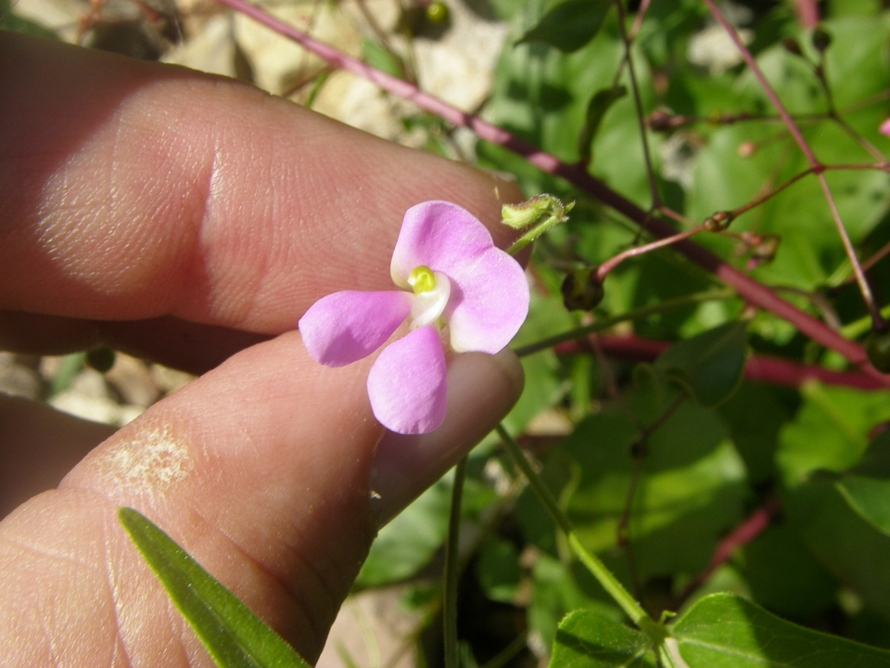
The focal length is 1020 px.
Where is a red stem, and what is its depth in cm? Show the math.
Position in the image: (751, 370)
Endpoints: (553, 348), (882, 384)
Size in pixels = √((882 - 553)² + (384 - 348)²) = 331 px
Actual size ≈ 4.2 cm
Depth = focal length × actual size / size in pixels = 1020 × 4.2 / 331 = 12.9 cm
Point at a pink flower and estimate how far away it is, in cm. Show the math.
Position in the image: (429, 309)
Endpoints: (368, 396), (490, 235)
Size in pixels = √((490 - 368)² + (396 - 235)²) = 202 px
Actual size ≈ 1.6 cm
Depth = focal length × actual size / size in pixels = 1020 × 1.6 / 202 = 8.1 cm
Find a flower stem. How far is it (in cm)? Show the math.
Position in the image: (624, 318)
Endpoints: (514, 352), (731, 290)
Size in pixels = √((731 - 514)² + (352 - 290)²) = 226 px
Actual size ≈ 2.2 cm
Depth = focal length × actual size / size in pixels = 1020 × 2.2 / 226 = 9.9 cm
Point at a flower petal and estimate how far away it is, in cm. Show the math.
Position in the image: (468, 274)
Endpoints: (414, 207), (511, 337)
Size in pixels = √((511 - 414)² + (337 - 207)²) = 162 px
Actual size ≈ 1.3 cm
Depth = focal length × actual size / size in pixels = 1020 × 1.3 / 162 = 8.2 cm
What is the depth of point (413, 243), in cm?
8.1
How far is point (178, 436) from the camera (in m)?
0.091
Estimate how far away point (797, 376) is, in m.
0.129
